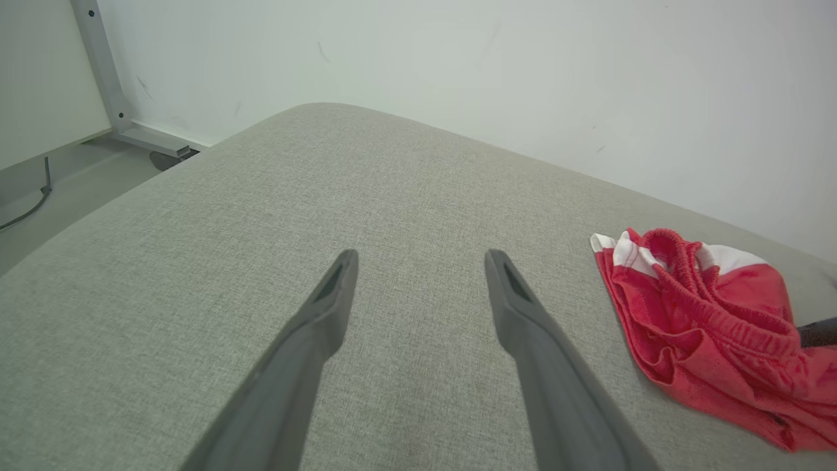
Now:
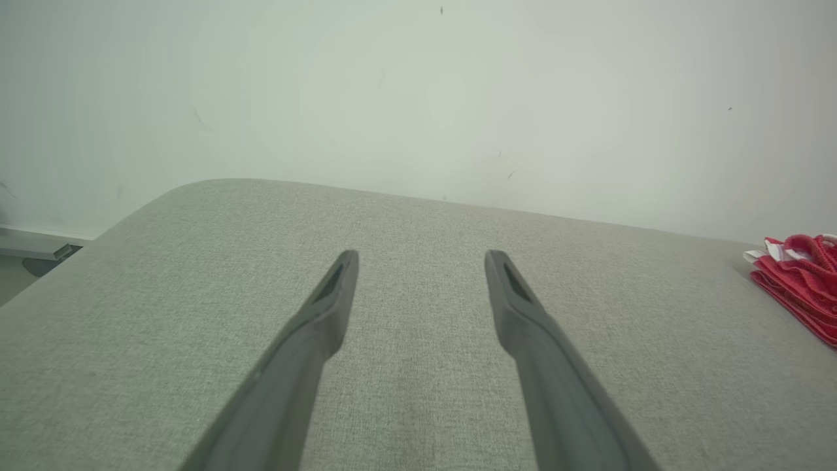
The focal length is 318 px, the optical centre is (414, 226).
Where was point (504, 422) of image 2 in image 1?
[595, 323]
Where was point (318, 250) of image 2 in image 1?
[434, 169]
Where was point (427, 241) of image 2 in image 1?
[527, 182]
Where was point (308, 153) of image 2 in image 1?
[410, 96]
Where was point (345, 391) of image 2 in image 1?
[465, 268]
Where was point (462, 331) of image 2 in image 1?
[561, 253]
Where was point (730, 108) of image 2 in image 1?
out of view
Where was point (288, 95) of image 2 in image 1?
[405, 37]
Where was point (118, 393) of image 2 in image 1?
[292, 231]
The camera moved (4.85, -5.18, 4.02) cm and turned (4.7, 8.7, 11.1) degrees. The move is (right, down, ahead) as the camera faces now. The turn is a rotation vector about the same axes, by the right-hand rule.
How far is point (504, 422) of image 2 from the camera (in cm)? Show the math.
Match in image 1: (595, 323)
Lens distortion: small
Corrected for the turn = (595, 323) rotated by (-4.7, -8.7, -11.1) degrees = (556, 313)
Shift in y = 313 − 422 = -109 px
Pixels from centre = 313 − 226 = 87 px
Depth = (focal length × move down − pixels from centre × move ahead) ÷ shift = (318 × (-5.18) − 87 × 4.02) ÷ (-109) = (-1647.24 − 349.74) ÷ (-109) = -1996.98 ÷ (-109) = 18.3 cm
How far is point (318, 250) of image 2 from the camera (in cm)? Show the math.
Match in image 1: (434, 169)
Lens distortion: small
Corrected for the turn = (434, 169) rotated by (-4.7, -8.7, -11.1) degrees = (377, 197)
Shift in x = 377 − 318 = 59 px
Pixels from centre = 377 − 414 = -37 px
Depth = (focal length × move right − pixels from centre × move ahead) ÷ shift = (318 × 4.85 − (-37) × 4.02) ÷ 59 = (1542.3 − (-148.74)) ÷ 59 = 1691.04 ÷ 59 = 28.7 cm
